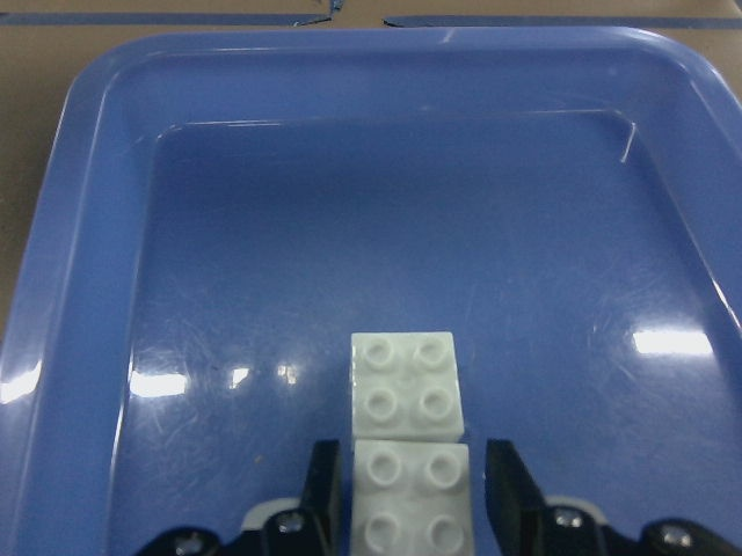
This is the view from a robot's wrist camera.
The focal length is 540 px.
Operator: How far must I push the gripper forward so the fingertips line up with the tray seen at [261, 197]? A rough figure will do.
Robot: 7 centimetres
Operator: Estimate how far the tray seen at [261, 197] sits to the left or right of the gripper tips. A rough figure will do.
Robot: left: 6 centimetres
